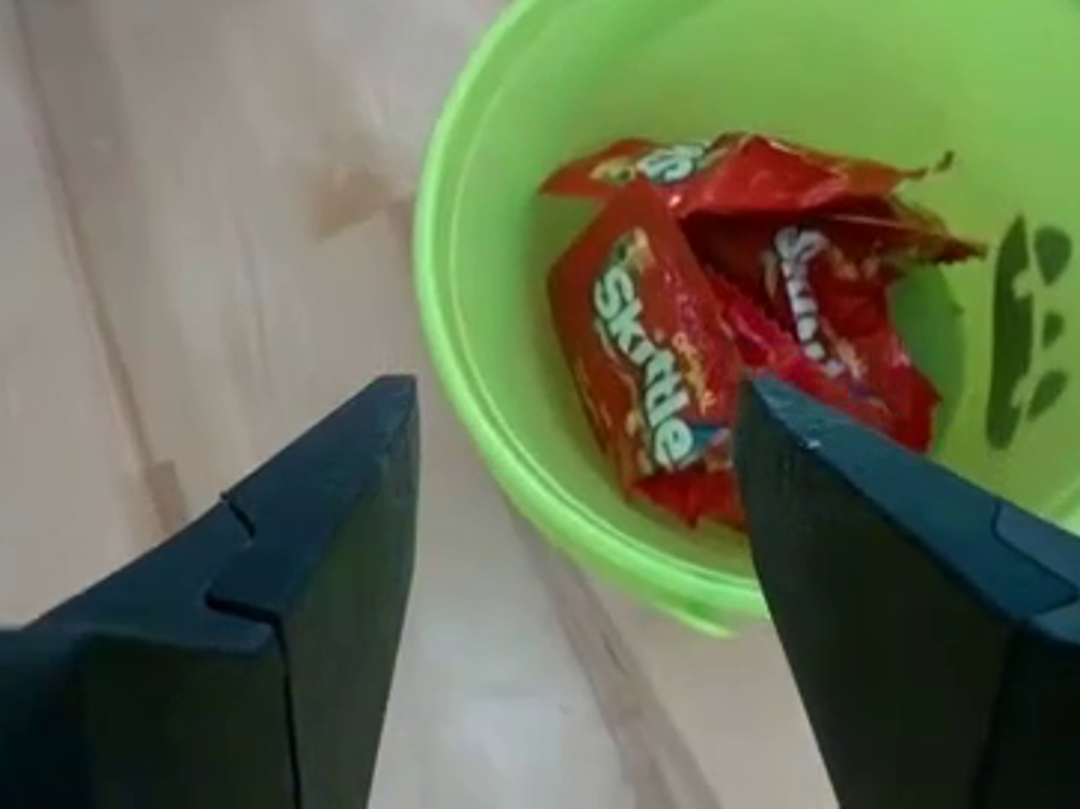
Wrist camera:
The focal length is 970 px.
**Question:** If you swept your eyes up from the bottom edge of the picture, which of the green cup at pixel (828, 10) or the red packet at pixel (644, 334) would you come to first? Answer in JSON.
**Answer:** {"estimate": "the red packet"}

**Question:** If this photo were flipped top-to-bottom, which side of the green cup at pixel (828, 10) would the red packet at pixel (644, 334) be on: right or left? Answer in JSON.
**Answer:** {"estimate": "left"}

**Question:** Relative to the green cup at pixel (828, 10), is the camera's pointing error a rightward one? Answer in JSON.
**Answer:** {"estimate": "no"}

